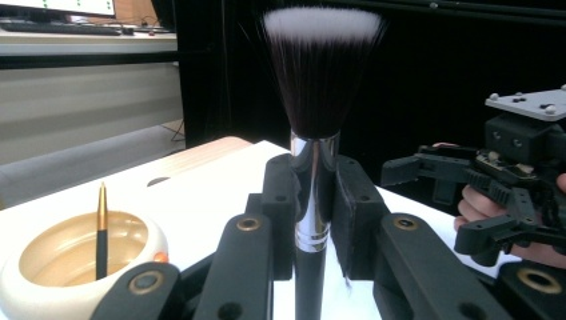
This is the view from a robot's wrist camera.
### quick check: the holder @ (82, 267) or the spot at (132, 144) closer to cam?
holder @ (82, 267)

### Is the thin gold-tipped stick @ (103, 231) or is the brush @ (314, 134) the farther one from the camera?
thin gold-tipped stick

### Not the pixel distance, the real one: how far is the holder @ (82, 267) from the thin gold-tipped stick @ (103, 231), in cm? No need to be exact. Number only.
5

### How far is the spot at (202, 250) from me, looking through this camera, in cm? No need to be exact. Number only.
35

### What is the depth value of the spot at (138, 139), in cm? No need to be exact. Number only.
191

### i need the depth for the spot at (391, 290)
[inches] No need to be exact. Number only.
3

